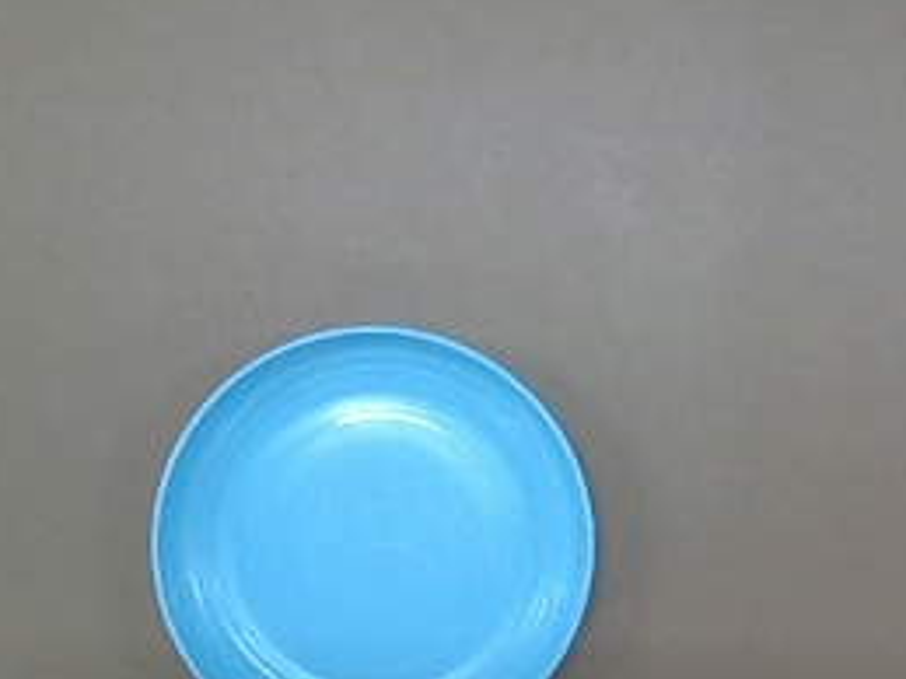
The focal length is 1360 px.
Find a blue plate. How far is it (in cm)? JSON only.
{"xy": [372, 523], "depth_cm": 62.7}
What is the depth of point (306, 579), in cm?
62.6
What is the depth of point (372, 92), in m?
0.63
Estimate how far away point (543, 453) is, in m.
0.62
